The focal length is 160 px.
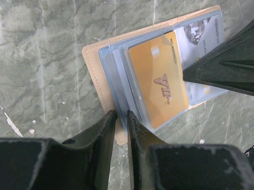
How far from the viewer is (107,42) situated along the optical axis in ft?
0.456

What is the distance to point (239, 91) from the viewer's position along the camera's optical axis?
0.468 feet

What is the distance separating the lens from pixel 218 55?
143mm

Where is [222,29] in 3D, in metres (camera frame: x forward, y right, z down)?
(0.171, 0.106, -0.075)

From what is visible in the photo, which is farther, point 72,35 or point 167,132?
point 167,132

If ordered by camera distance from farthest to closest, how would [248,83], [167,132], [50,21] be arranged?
1. [167,132]
2. [248,83]
3. [50,21]

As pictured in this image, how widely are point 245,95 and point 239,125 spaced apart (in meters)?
0.046

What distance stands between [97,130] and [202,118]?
0.522 ft

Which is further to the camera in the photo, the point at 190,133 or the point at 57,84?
the point at 190,133

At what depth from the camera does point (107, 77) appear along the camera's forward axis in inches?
5.68

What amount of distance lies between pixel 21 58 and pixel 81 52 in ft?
0.149

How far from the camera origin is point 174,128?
0.618 ft

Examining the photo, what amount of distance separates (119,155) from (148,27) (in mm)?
136

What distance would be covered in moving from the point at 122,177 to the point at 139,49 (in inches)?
5.59

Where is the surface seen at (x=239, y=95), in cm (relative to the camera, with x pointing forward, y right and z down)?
(21.9, 16.1, 0.0)

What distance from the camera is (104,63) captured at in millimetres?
141

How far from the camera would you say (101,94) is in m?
0.147

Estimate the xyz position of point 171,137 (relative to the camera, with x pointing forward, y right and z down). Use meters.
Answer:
(0.190, 0.055, 0.052)

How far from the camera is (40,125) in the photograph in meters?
0.134

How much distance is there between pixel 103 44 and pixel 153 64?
0.164ft

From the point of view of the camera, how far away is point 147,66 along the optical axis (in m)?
0.145

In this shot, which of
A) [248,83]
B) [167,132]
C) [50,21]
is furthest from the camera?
[167,132]

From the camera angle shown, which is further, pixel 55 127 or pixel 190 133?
pixel 190 133
